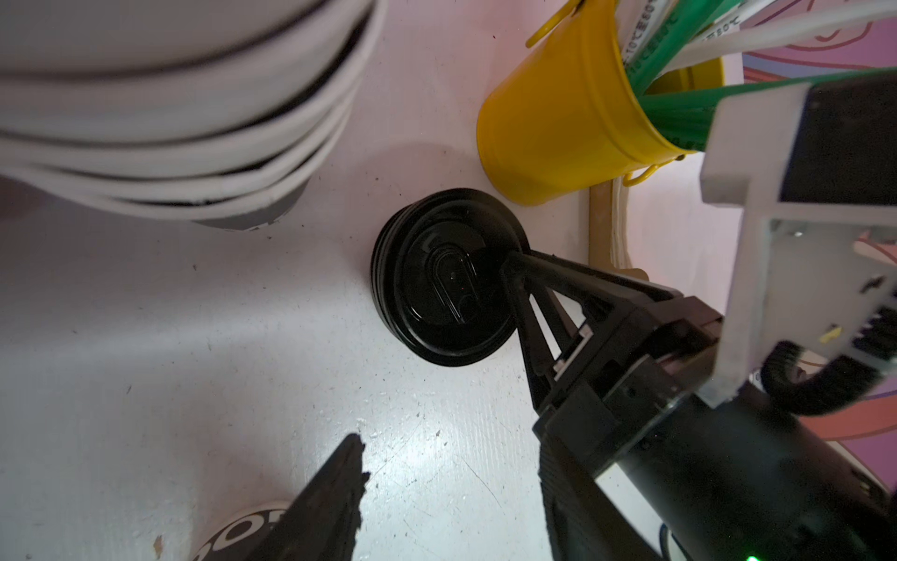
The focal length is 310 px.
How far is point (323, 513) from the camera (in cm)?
6.7
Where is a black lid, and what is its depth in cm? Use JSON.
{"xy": [446, 240], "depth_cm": 17.9}
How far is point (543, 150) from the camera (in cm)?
19.5
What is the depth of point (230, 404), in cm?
16.3
